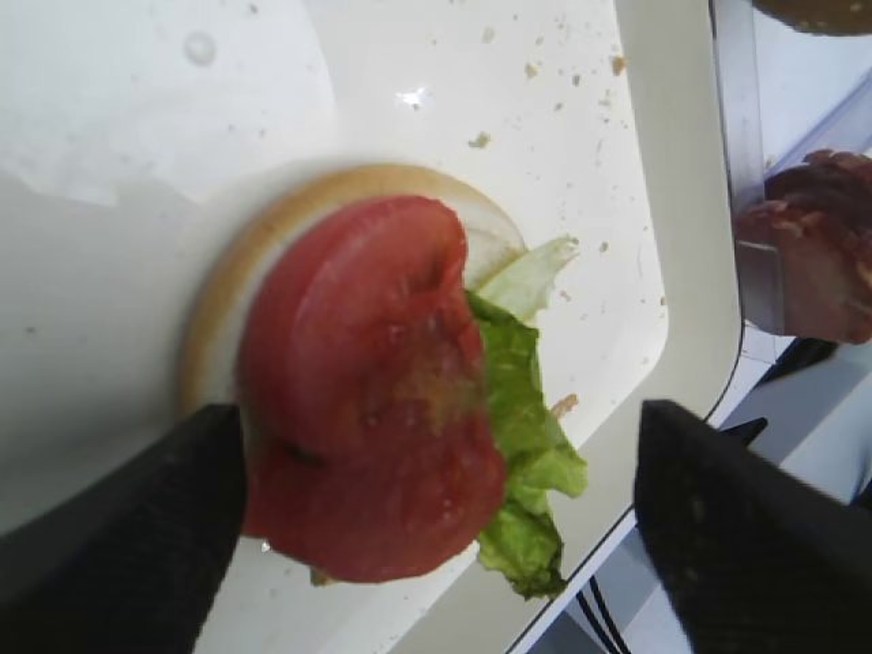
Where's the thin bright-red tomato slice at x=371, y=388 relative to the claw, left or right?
left
